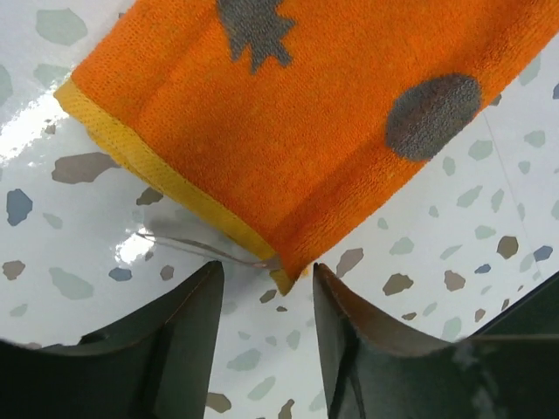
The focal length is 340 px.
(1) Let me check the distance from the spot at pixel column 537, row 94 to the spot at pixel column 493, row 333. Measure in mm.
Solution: approx. 161 millimetres
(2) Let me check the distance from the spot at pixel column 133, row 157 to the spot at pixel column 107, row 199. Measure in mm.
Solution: approx. 34 millimetres
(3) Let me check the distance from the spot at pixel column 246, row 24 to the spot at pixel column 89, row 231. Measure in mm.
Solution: approx. 108 millimetres
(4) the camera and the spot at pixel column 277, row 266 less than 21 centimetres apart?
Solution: yes
